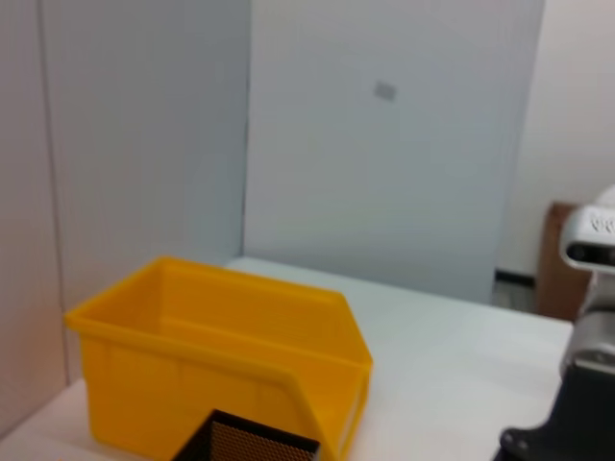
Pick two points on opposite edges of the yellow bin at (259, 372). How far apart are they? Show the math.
Real size ~ 24.5 cm
Edges: (82, 358), (371, 360)
Size in the image = sqrt((371 - 82)**2 + (360 - 358)**2) = 289 px
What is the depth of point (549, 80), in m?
2.640
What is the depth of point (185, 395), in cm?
44.1
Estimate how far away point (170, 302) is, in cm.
57.1
